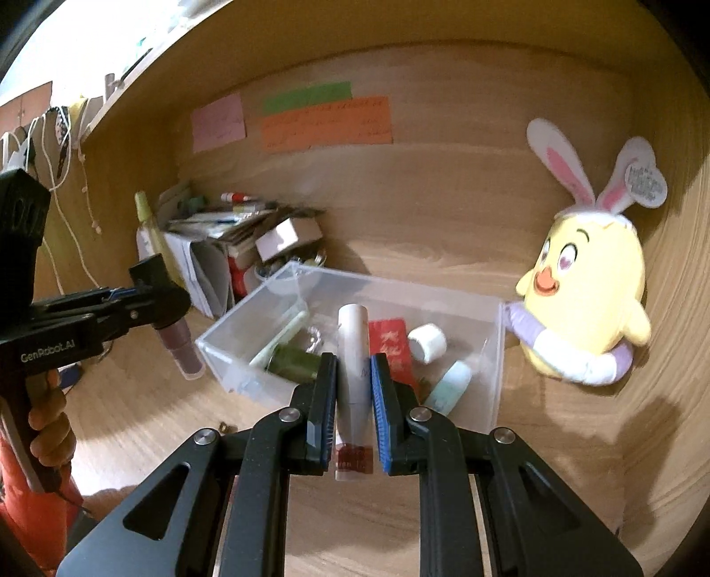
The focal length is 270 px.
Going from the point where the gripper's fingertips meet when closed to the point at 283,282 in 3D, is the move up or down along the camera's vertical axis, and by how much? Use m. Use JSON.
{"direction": "up", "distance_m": 0.052}

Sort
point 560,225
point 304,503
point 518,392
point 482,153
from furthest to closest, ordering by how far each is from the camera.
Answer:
point 482,153 → point 518,392 → point 560,225 → point 304,503

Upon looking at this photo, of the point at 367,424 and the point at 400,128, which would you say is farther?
the point at 400,128

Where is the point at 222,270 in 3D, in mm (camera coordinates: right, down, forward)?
(-191, -36, 376)

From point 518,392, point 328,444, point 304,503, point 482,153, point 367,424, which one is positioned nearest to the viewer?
point 328,444

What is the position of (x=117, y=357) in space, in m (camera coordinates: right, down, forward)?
(-0.385, 0.102, 0.324)

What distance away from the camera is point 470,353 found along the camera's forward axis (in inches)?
11.27

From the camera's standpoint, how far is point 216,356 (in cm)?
22.3

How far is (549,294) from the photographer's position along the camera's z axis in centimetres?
20.5

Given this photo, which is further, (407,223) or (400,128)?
(407,223)

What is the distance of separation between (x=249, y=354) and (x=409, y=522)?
236 millimetres

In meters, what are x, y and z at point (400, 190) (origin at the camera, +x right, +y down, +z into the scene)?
(0.066, -0.137, 0.337)

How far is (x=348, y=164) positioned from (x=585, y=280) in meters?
0.315

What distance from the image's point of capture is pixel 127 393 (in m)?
0.264

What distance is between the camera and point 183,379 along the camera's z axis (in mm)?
290

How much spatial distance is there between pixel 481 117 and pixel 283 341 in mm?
353

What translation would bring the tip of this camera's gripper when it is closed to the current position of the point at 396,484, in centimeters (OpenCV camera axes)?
(3.6, 11.6, 5.1)

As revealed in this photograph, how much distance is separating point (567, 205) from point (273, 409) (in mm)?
411

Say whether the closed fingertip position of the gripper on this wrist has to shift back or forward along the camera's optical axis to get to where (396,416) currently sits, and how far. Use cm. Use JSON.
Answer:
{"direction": "back", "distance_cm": 5.2}

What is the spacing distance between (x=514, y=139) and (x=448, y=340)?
0.252m

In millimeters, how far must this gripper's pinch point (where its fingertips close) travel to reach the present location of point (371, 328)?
168

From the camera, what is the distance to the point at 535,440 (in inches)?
7.23

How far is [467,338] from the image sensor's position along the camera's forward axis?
28.5 cm

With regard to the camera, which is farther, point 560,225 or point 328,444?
point 560,225

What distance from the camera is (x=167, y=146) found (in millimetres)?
429

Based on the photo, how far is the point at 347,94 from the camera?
0.285 meters

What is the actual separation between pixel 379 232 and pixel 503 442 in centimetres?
34.9
